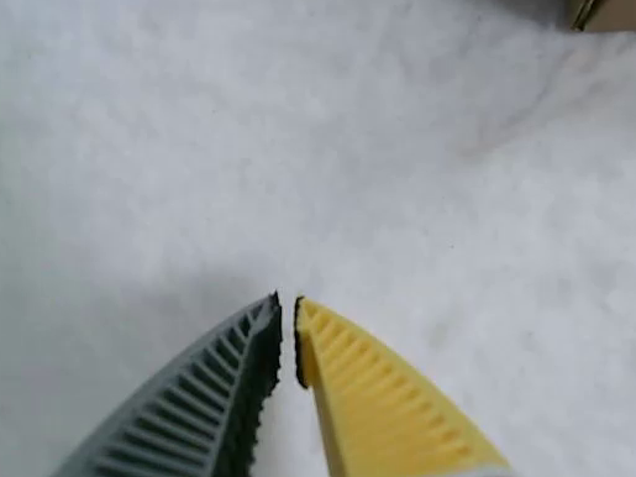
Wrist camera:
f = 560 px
Of the two, point column 609, row 393 and point column 468, row 431, which one is farther back? Tell me briefly. My answer is point column 609, row 393.
Is point column 589, row 111 more than 300 mm from where the picture was taken? Yes or no? no
Work out how far point column 618, row 94 is from the camera's viewpoint. Answer in mm. Tell me briefly. That's 144 mm.
